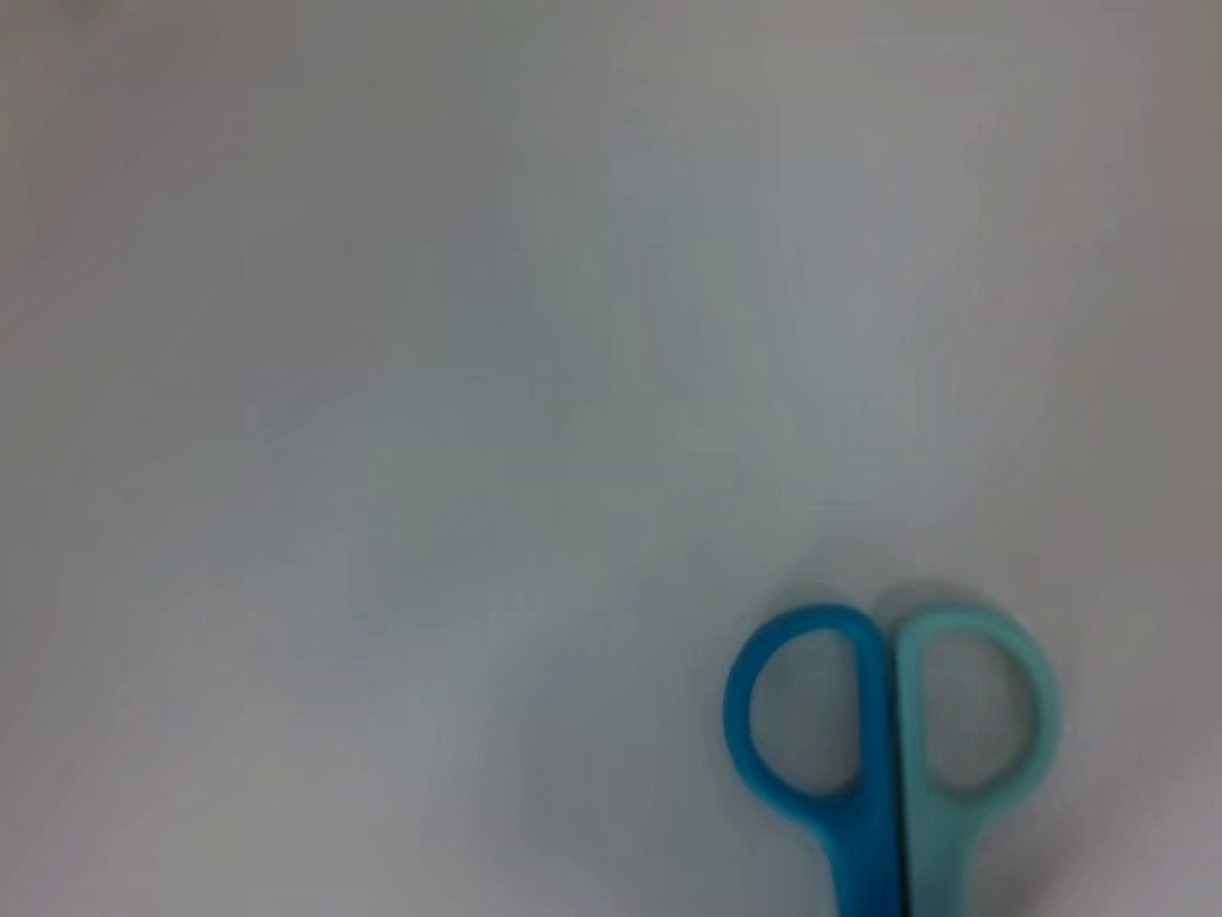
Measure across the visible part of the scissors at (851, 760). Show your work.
Actual size ≈ 5.1 cm
Edges: (734, 760), (1051, 760)
Size in pixels = 1051 − 734 = 317 px
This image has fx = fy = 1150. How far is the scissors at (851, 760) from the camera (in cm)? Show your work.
Distance = focal length × actual size ÷ size in pixels = 1150 × 5.1 ÷ 317 = 18.5 cm
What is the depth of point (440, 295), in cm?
20.4
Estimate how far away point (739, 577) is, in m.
0.20
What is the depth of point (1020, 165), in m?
0.20
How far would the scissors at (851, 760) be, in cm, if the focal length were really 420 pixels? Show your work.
Distance = focal length × actual size ÷ size in pixels = 420 × 5.1 ÷ 317 = 6.8 cm
